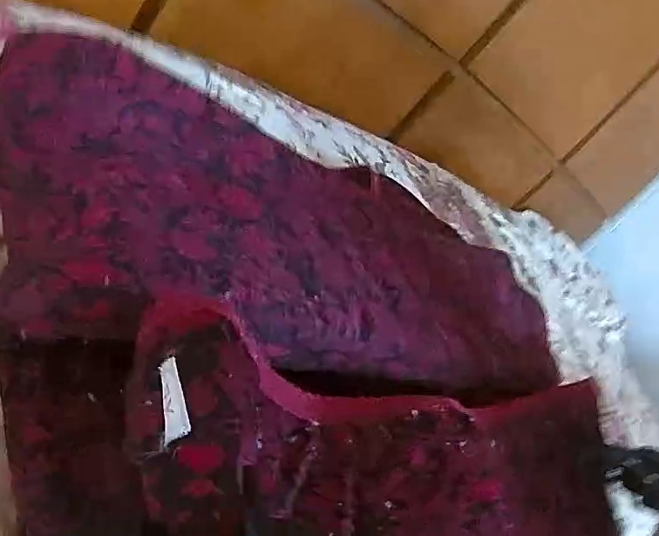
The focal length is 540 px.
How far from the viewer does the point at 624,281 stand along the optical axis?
121.6 centimetres

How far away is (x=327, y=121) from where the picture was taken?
577 millimetres

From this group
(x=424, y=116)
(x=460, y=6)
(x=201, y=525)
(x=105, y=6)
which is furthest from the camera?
(x=424, y=116)

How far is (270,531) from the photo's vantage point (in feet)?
0.290

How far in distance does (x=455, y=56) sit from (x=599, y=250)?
82.4 cm

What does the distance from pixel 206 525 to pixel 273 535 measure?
0.017 m

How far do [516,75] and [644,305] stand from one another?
740mm

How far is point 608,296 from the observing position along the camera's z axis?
3.348ft

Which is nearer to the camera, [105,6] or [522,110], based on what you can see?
[105,6]

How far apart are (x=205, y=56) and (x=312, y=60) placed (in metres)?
0.130

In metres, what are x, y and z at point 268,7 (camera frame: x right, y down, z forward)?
(-0.049, -0.284, 0.535)

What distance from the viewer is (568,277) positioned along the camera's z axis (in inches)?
38.13

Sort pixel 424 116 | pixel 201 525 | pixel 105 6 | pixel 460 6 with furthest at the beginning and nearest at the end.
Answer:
pixel 424 116 > pixel 460 6 > pixel 105 6 > pixel 201 525

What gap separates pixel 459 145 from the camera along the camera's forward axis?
83.1cm

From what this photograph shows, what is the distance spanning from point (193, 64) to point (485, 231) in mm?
465

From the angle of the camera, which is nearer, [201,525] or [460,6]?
[201,525]

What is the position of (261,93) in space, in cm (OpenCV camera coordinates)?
(-5.9, -17.0, 50.2)

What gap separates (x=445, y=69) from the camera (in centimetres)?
69.6

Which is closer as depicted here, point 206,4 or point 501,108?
point 206,4

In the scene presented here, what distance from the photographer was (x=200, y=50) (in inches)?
21.38

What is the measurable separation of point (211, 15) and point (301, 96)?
0.541ft

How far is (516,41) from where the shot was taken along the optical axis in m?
0.693

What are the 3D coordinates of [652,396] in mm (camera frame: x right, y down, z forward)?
(801, 257, 1106)
